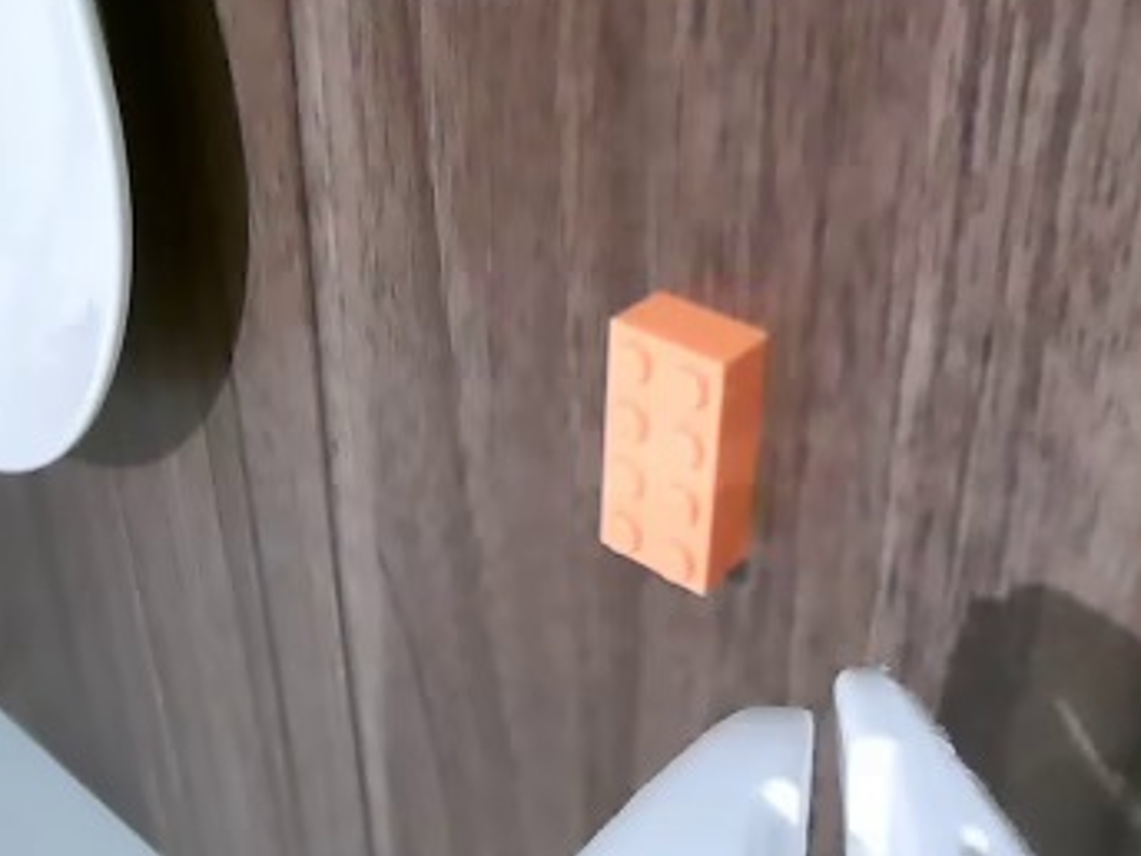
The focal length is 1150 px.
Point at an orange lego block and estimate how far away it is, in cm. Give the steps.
Pixel: (684, 366)
Opposite edges: (670, 580), (692, 302)
Apparent size = √((692 - 670)² + (580 - 302)²) = 279 px
Physical size ≈ 3.4 cm
Distance = focal length · physical size / apparent size = 1150 · 3.4 / 279 = 14.0 cm
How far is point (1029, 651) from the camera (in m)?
0.129
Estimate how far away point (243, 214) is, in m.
0.192
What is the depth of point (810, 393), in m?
0.136
